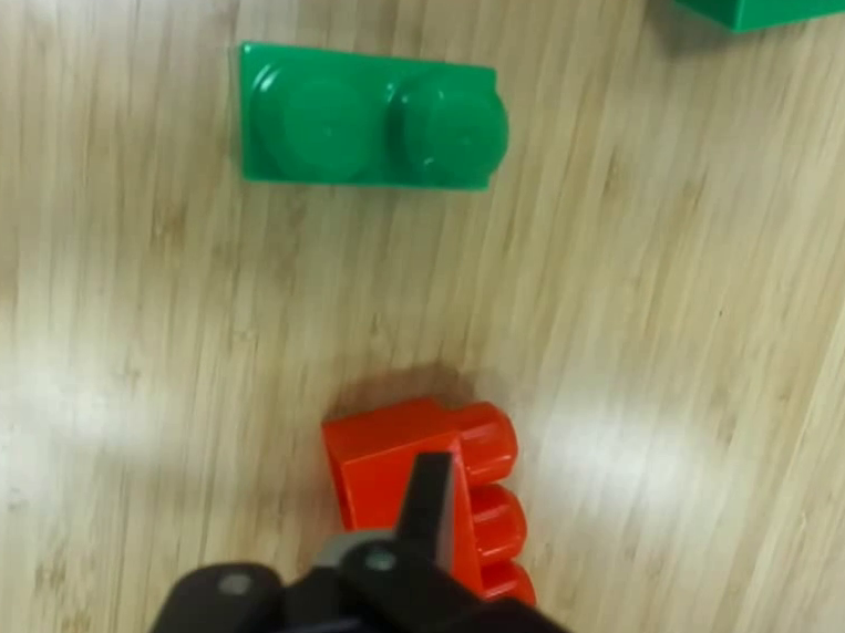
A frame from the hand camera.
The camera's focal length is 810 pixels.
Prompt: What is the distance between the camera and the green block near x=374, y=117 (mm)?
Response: 186

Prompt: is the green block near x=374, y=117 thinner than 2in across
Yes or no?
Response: yes

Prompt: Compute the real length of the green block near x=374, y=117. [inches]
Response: 2.4

